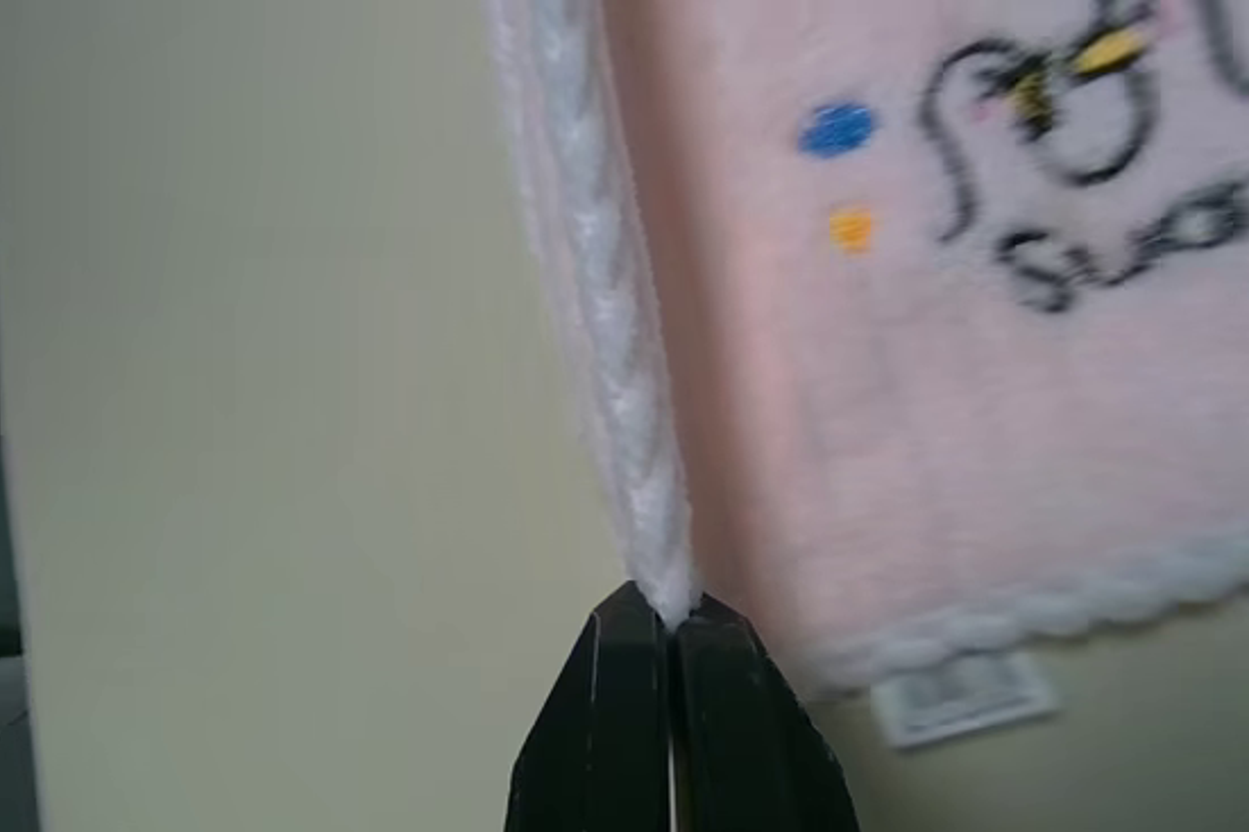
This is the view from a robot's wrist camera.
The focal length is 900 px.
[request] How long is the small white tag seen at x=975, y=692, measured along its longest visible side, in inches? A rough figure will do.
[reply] close to 1 inch
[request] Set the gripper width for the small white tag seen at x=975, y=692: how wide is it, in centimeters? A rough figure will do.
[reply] It measures about 1 centimeter.
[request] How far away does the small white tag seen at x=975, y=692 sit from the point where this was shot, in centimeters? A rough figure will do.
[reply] 14 centimeters, roughly.
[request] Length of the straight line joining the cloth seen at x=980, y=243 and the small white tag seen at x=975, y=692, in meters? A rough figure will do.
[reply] Around 0.07 meters, point to point.
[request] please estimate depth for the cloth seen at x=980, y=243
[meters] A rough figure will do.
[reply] I'd say 0.14 meters.
